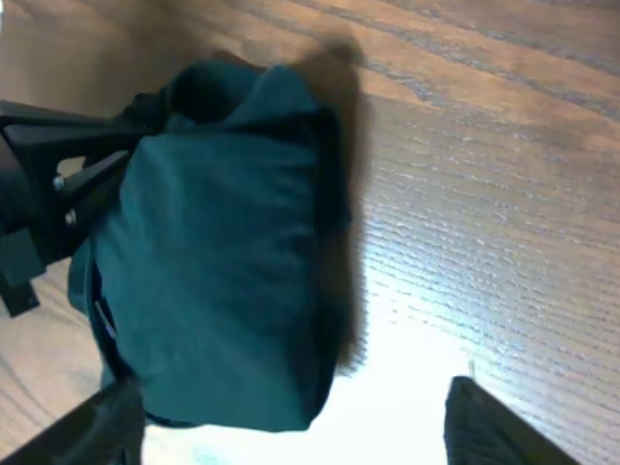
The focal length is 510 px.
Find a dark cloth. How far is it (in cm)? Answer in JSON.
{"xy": [196, 262], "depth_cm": 21.6}
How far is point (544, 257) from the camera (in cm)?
20.9
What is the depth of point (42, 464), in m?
0.06
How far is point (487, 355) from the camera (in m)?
0.22
